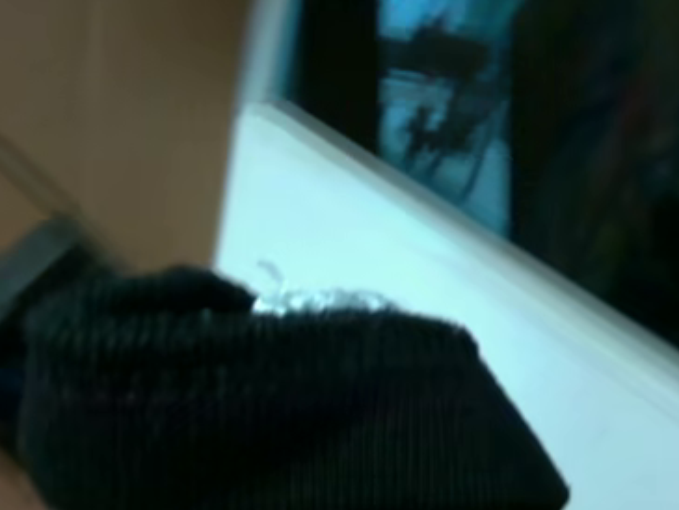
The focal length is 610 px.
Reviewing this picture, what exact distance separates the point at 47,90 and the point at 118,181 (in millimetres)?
162

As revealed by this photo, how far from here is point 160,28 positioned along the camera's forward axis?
2.893ft

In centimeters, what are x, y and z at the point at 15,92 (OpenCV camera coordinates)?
(-40.7, -20.7, 80.4)

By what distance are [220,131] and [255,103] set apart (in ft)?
0.241

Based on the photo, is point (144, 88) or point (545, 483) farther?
point (144, 88)

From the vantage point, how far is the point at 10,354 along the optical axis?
34.4 cm

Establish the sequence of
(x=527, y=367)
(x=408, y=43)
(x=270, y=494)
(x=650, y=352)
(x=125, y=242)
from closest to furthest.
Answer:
(x=270, y=494), (x=650, y=352), (x=527, y=367), (x=408, y=43), (x=125, y=242)

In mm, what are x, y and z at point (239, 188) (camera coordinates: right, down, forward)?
(-159, -107, 997)

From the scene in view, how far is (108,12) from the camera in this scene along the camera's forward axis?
834mm

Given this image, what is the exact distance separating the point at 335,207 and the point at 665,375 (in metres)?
0.455

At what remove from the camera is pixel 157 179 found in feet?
3.188

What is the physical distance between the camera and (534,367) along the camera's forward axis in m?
0.572

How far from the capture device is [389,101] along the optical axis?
850mm

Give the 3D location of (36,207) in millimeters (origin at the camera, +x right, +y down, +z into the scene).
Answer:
(-417, -66, 878)

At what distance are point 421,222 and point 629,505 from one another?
35.7cm

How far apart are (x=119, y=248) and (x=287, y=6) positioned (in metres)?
0.454

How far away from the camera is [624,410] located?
0.502 meters

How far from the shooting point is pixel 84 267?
0.346 metres

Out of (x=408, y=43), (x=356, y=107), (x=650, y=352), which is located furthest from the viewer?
(x=356, y=107)

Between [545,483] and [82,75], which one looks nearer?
[545,483]

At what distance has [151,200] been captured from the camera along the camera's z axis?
98.0cm

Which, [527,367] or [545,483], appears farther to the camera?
[527,367]

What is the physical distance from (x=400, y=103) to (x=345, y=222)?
0.190 meters
